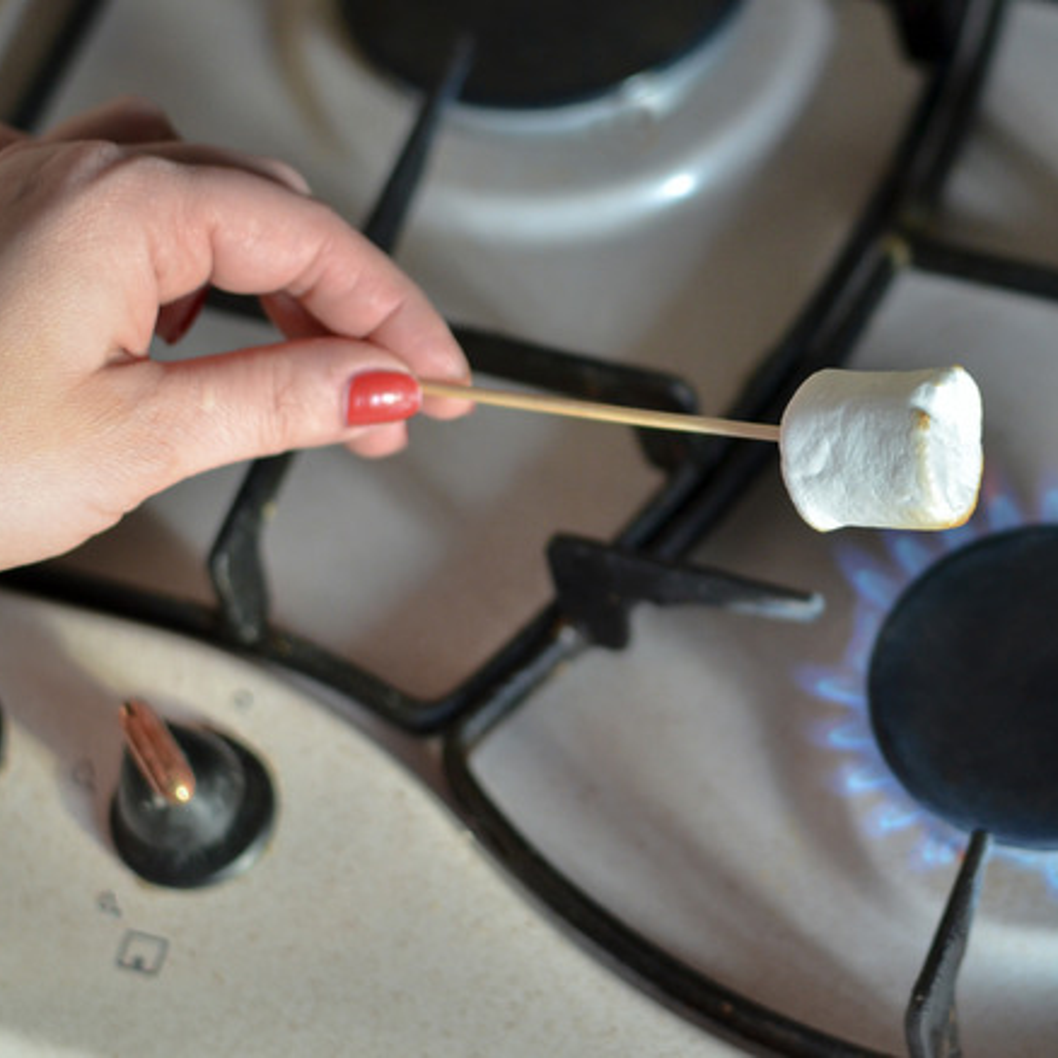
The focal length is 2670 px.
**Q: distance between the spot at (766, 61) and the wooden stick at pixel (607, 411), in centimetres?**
~15.9 centimetres

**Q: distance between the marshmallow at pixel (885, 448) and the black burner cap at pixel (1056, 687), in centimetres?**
~8.4 centimetres

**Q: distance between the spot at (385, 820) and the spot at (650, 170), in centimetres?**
~15.5 centimetres

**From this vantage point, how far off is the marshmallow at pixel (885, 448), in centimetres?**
40.7 centimetres, roughly.

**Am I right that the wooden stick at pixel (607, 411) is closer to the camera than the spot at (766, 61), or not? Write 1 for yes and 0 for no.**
1

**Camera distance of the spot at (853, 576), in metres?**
About 0.511 metres from the camera.

